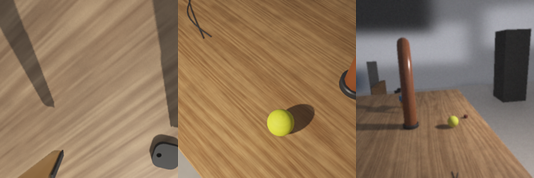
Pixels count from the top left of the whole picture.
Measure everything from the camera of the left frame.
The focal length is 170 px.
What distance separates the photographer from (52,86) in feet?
0.431

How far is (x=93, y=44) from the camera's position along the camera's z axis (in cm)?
11.8

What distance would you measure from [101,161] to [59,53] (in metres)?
0.091

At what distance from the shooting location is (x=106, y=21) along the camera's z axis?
0.369 ft

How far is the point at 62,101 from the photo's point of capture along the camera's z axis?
0.133 meters

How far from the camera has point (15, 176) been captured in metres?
0.160

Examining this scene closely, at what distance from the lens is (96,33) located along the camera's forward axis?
0.116 meters

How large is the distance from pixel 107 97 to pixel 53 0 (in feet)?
0.243

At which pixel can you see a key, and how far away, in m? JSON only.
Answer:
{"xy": [166, 156], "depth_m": 0.126}

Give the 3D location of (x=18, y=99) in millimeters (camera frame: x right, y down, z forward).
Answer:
(-54, 8, 140)

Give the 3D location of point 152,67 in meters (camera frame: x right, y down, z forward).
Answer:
(0.044, -0.015, 0.114)

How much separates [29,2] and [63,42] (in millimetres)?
33

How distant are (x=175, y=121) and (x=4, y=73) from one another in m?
0.132

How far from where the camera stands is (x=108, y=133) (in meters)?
0.134

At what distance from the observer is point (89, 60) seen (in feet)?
0.398
